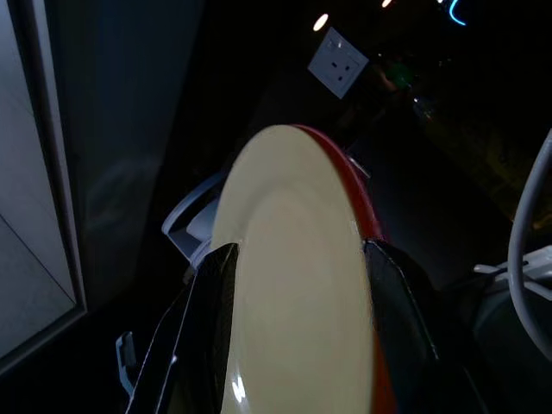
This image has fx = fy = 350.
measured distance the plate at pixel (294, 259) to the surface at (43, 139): 52.5cm
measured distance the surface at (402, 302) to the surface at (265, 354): 14.6cm
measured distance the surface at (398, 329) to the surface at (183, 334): 4.8cm
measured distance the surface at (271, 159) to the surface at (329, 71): 43.2cm
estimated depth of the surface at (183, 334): 6.9cm
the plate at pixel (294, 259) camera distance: 19.4cm
